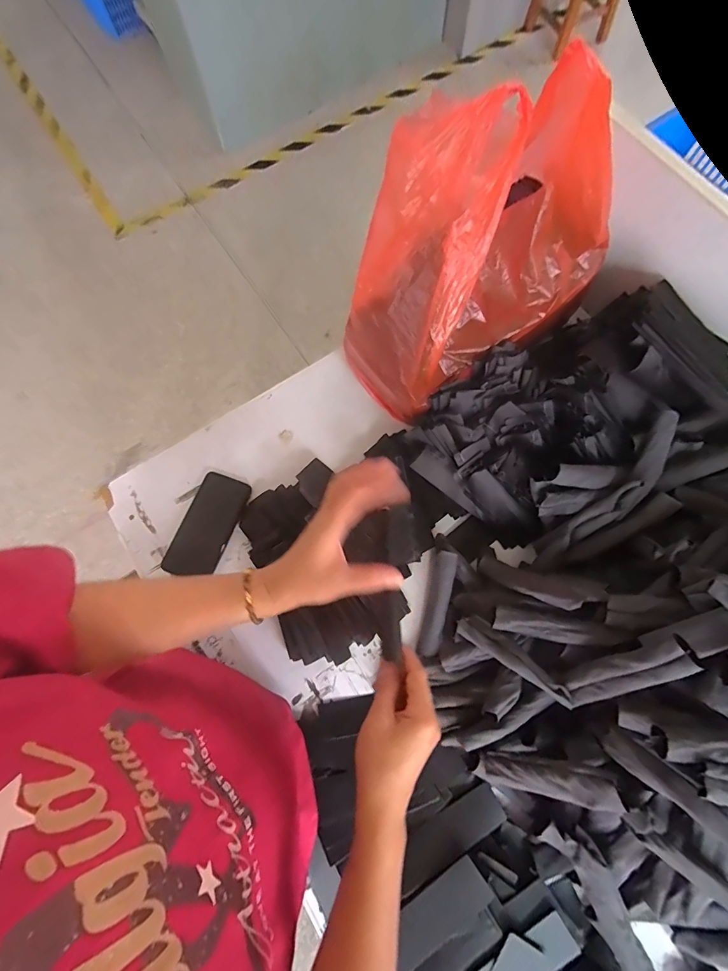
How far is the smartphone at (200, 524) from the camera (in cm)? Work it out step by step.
Edge pixels: (232, 478), (183, 576)
Real size parallel to the image plane ~ 16.8 cm
Size in the image = sqrt((232 - 183)**2 + (576 - 478)**2) = 110 px
Focal length ~ 420 px
Depth = focal length * real size / size in the image = 420 * 16.8 / 110 = 64.1 cm
